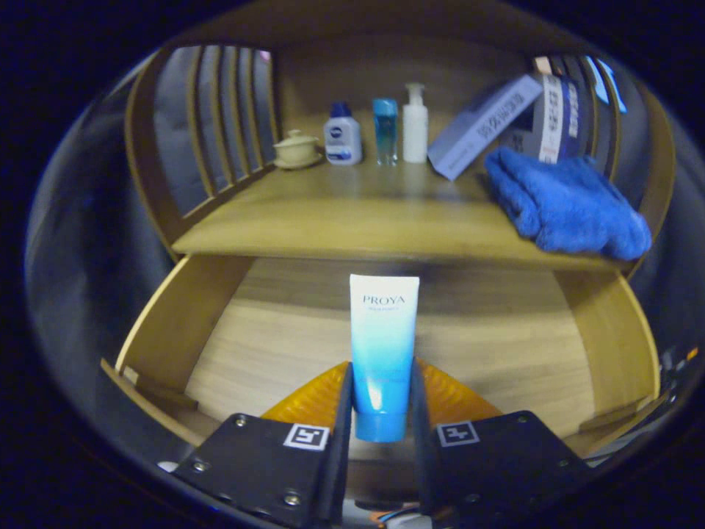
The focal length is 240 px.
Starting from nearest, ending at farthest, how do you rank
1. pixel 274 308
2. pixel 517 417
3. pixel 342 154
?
pixel 517 417
pixel 274 308
pixel 342 154

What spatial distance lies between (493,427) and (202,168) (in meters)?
0.368

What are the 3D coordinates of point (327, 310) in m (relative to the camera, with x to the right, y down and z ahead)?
(-0.032, 0.066, 0.299)

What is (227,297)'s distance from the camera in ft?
0.981

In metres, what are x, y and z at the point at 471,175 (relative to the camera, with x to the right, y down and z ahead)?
(0.201, -0.180, 0.354)

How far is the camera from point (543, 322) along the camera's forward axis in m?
0.238

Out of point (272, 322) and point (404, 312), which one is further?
point (272, 322)

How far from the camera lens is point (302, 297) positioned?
0.319 metres

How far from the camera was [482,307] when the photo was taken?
0.276 meters

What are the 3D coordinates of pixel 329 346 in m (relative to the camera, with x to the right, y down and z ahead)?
(-0.028, 0.105, 0.256)

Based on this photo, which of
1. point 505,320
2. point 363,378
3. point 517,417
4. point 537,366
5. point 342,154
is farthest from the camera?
point 342,154

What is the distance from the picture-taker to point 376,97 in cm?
35.5

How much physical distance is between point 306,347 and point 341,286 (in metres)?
0.110

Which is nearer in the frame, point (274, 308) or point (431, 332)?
point (431, 332)

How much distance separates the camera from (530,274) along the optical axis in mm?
310

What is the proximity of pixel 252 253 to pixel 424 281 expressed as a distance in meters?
0.224

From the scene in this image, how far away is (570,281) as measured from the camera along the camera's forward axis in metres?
0.247

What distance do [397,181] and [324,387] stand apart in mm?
314

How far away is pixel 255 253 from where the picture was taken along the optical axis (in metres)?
0.217

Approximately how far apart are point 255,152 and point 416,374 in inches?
17.45

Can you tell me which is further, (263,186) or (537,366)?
(263,186)

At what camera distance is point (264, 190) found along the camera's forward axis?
33.2 centimetres

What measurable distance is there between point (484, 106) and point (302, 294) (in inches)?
16.81
